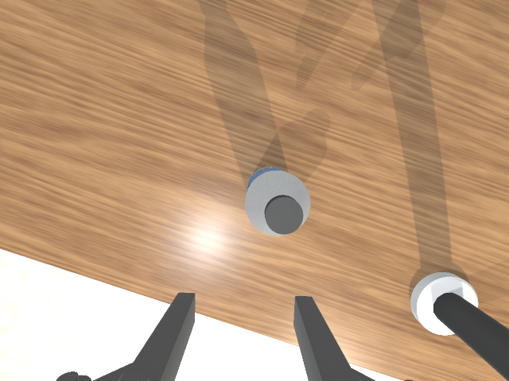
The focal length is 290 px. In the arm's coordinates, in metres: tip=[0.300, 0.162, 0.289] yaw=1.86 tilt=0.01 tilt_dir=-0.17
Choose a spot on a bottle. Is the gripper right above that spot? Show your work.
Bottle: at (278, 207)
Spot straight below the gripper: (250, 201)
Gap right in the picture ≈ 0.023 m
Gap up in the picture ≈ 0.024 m, ignoring height (the point only appears below the landing spot because of the viewpoint)
Picture right, in the arm's axes = (cos(yaw), sin(yaw)) = (cos(1.86), sin(1.86)) = (-0.285, 0.958)
Picture up, in the arm's axes = (-sin(yaw), cos(yaw)) = (-0.958, -0.285)
Move = gap right × picture right + gap up × picture up = 0.023 × (-0.285, 0.958) + 0.024 × (-0.958, -0.285) = (-0.030, 0.015) m
Goal = tip + move = (0.300, 0.162) + (-0.030, 0.015) = (0.270, 0.177) m
Length of the move = √((-0.030)² + 0.015²) = 0.034 m
Lined up (within 0.02 m)? 0.034 ≥ 0.02, so no
